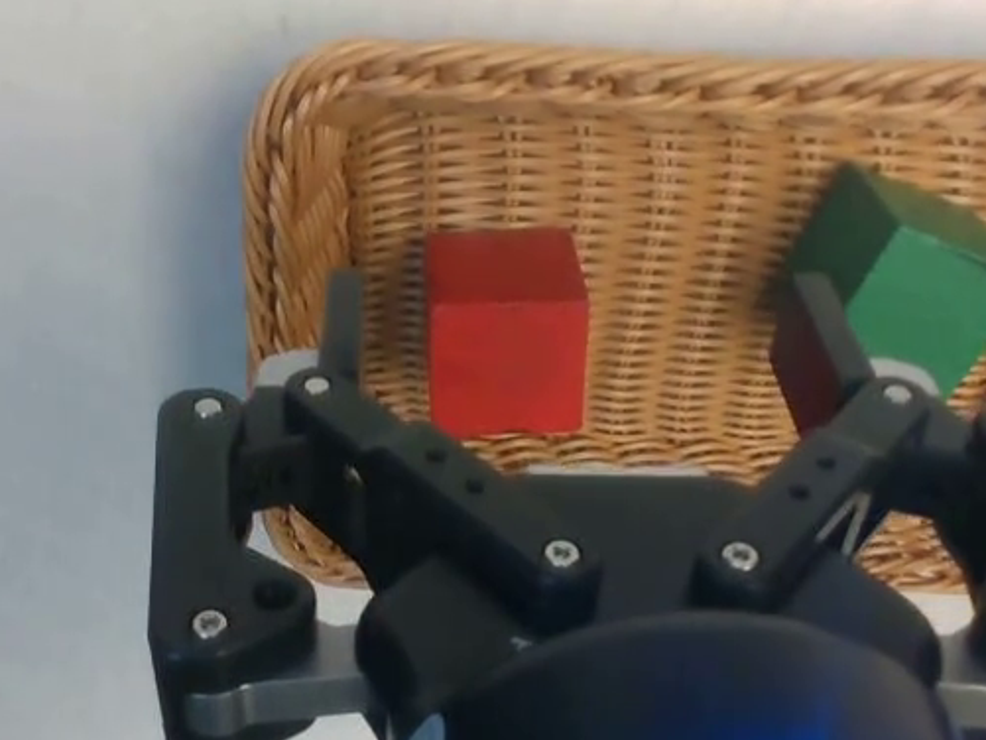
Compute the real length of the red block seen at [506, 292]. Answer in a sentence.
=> From one end to the other, the red block seen at [506, 292] is roughly 0.066 metres.
